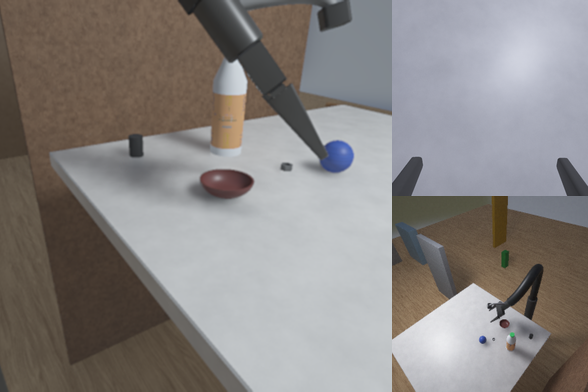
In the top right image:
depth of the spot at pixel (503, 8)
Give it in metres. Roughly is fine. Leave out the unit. 0.29
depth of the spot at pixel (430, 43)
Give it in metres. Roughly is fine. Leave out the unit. 0.26
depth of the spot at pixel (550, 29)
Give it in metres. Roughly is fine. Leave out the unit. 0.29
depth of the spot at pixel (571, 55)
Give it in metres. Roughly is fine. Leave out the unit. 0.28
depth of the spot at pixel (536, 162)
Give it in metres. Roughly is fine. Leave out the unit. 0.23
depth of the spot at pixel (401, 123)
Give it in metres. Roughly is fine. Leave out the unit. 0.22
